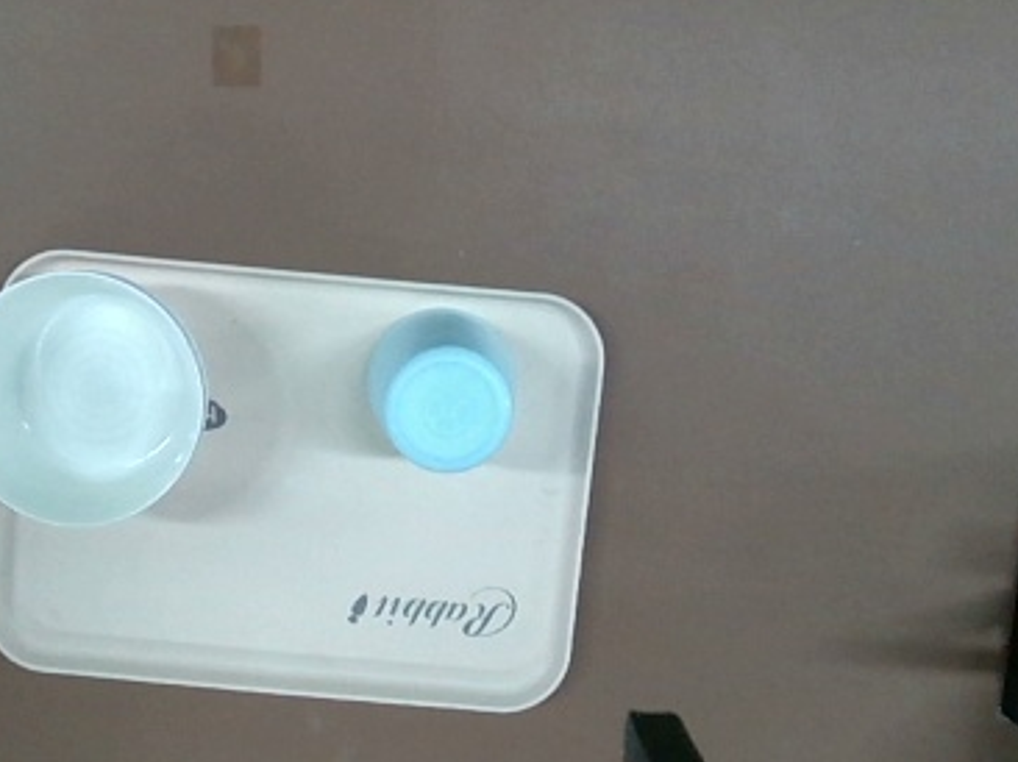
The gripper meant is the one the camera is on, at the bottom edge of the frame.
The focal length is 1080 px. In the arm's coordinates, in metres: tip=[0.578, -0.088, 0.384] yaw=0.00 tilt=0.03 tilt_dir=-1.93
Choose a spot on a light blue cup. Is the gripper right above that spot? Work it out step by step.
Light blue cup: at (440, 365)
Going straight down, the gripper lands at: (367, 365)
Error right in the picture ≈ 0.034 m
Error up in the picture ≈ 0.010 m
Picture right, in the arm's axes = (cos(yaw), sin(yaw)) = (cos(0.00), sin(0.00)) = (1.000, 0.000)
Picture up, in the arm's axes = (-sin(yaw), cos(yaw)) = (0.000, 1.000)
Move = error right × picture right + error up × picture up = 0.034 × (1.000, 0.000) + 0.010 × (0.000, 1.000) = (0.034, 0.010) m
New position = tip + move = (0.578, -0.088) + (0.034, 0.010) = (0.612, -0.078) m
Distance to move = √(0.034² + 0.010²) = 0.035 m
Lined up (within 0.02 m)? 0.035 ≥ 0.02, so no
